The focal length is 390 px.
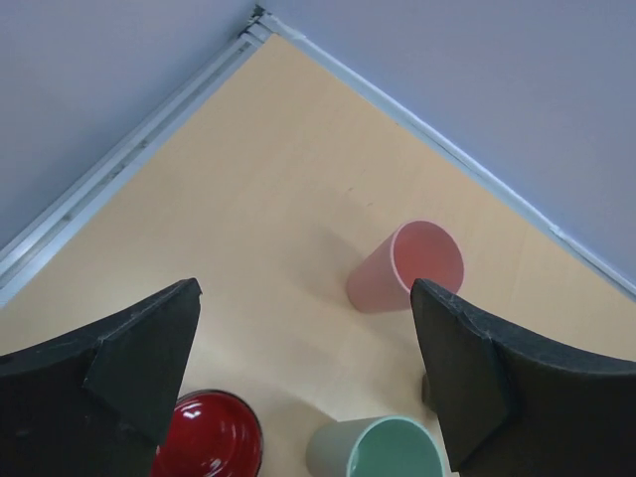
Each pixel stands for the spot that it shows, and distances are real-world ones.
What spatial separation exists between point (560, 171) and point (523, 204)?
0.276 feet

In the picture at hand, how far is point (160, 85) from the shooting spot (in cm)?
44.5

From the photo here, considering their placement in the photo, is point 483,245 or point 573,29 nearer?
point 573,29

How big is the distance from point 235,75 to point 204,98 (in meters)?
0.062

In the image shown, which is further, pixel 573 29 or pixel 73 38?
pixel 573 29

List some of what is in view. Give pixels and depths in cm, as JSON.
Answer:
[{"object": "sage-green tumbler", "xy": [383, 452], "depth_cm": 35.4}, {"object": "red mug", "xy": [209, 437], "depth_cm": 30.0}]

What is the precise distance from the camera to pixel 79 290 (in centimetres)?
36.8

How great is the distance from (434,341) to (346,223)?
0.384 m

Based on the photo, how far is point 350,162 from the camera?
1.781 ft

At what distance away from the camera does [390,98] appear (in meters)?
0.605

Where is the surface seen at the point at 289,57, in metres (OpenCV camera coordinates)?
(-0.046, -0.275, 0.570)

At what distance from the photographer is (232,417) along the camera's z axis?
12.04 inches

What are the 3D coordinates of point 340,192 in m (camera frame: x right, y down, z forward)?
(0.026, -0.069, 0.518)

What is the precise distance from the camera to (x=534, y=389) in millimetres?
67

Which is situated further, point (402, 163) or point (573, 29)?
point (402, 163)

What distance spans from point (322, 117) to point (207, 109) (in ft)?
0.526

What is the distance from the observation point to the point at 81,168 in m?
0.395

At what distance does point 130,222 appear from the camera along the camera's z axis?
40.4 centimetres
